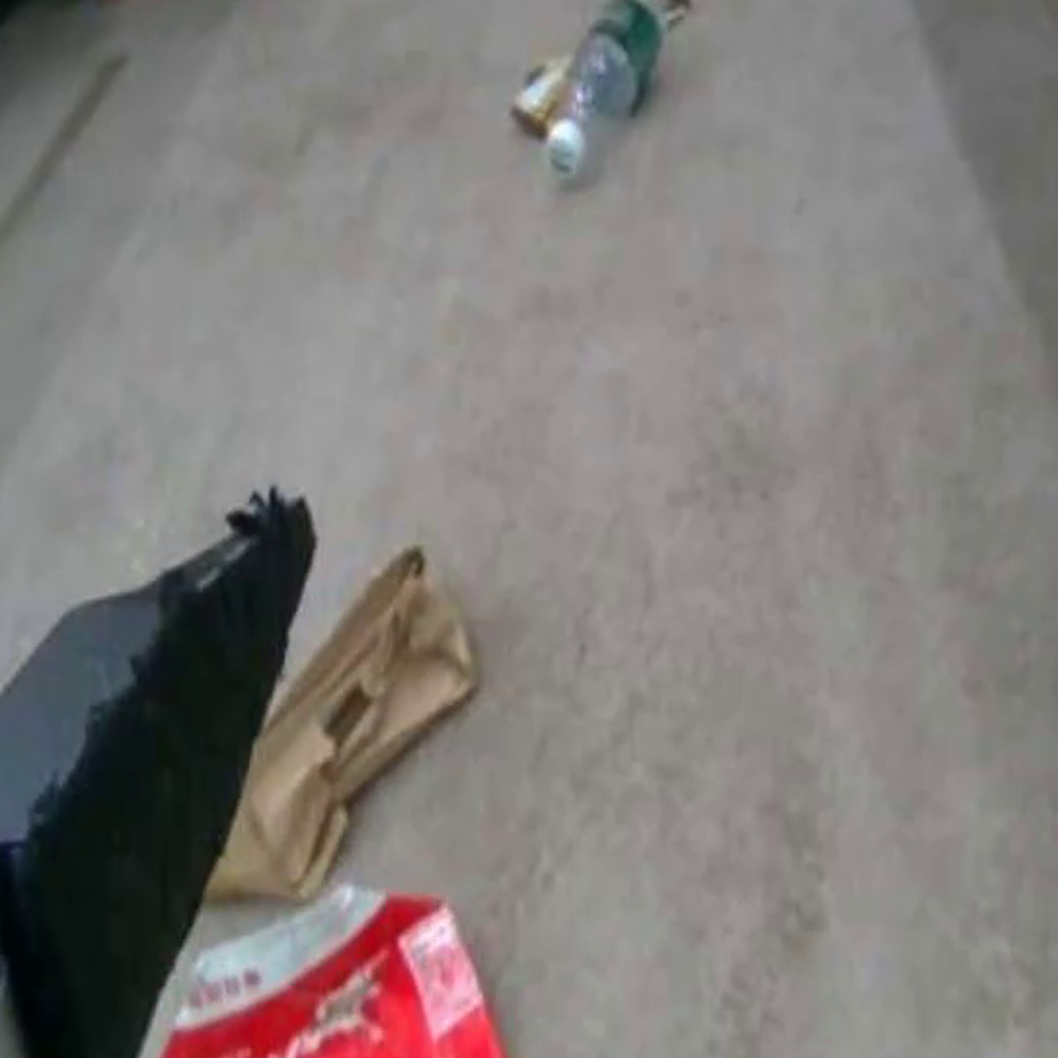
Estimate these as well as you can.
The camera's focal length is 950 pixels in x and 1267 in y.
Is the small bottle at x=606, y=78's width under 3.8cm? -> nope
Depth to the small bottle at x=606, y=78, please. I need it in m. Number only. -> 0.807
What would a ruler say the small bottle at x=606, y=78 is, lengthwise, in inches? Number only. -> 6.2
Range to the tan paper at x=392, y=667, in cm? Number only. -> 51.5
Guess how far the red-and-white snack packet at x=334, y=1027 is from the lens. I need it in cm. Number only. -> 41.7
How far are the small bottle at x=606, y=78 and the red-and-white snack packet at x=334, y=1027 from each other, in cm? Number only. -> 61.0
